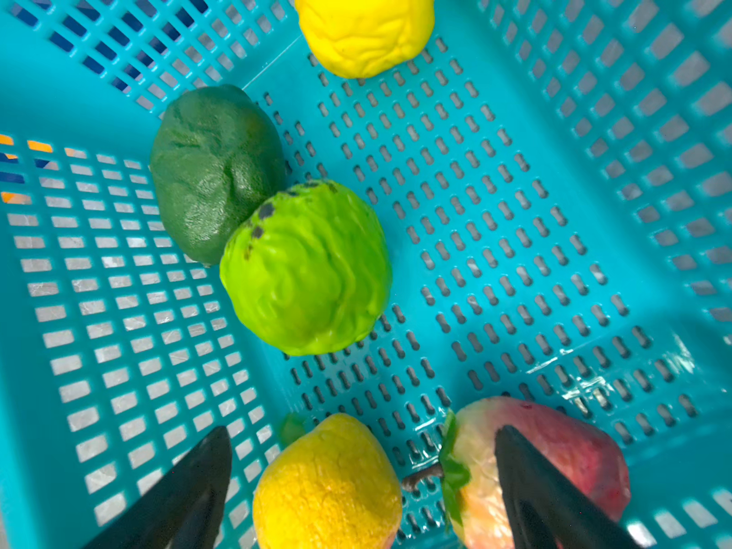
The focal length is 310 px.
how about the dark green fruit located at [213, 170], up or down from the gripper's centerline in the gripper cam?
Up

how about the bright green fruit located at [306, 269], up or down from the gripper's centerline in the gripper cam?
Up

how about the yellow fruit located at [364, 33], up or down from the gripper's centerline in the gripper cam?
Up

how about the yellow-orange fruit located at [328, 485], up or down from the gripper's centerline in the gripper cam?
Down

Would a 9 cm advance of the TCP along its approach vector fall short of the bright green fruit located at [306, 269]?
Nope

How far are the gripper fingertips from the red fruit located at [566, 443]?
7.4 cm

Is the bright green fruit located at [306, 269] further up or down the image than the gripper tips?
Up

